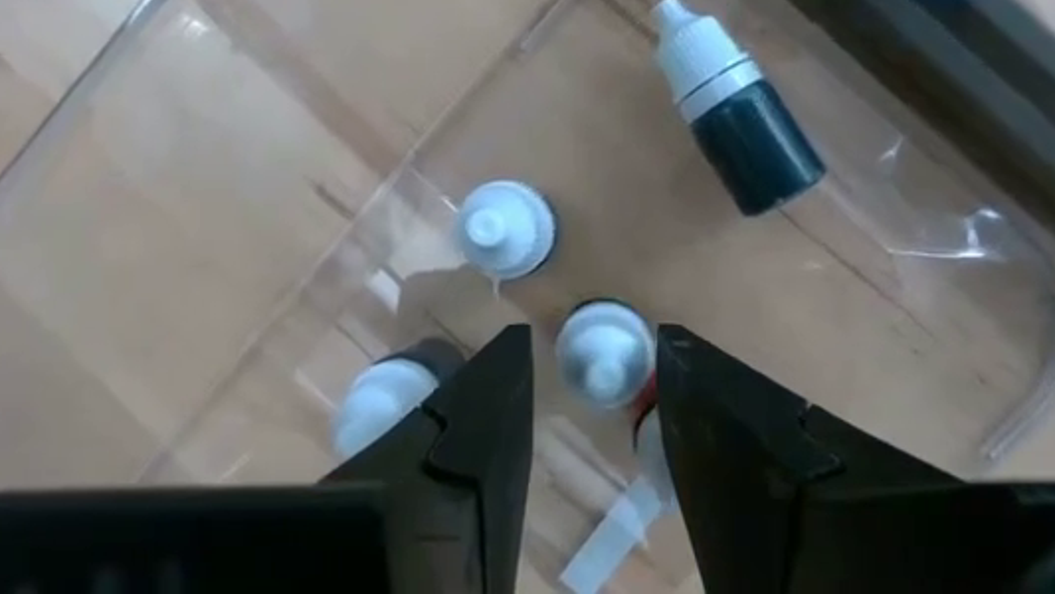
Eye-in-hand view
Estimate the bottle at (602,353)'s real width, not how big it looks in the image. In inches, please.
0.7 in.
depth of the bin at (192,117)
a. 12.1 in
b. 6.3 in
b.
